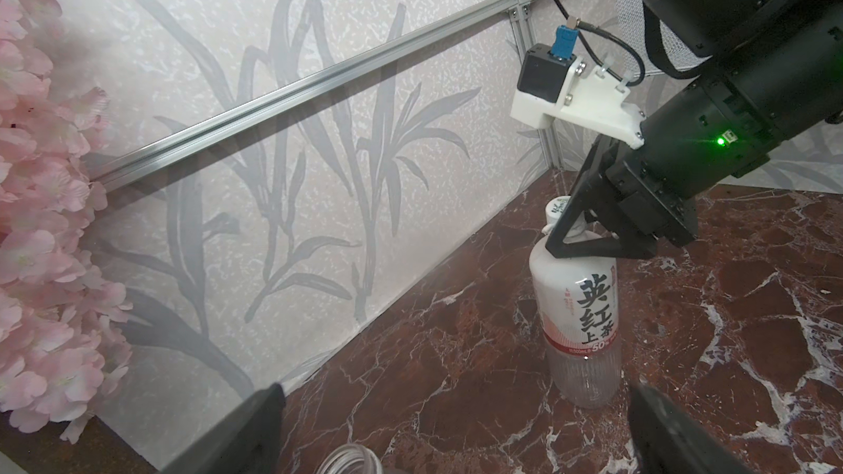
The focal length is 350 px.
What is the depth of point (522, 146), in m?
0.90
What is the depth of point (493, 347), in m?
0.50
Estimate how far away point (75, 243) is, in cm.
29.3
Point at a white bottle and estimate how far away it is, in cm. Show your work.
Location: (575, 283)
Opposite edges: (538, 309), (617, 294)
Apparent span = sqrt((617 - 538)**2 + (309 - 294)**2) = 80 px
Actual span ~ 7.0 cm
Distance from the camera = focal length * actual span / apparent span = 350 * 7.0 / 80 = 30.6 cm
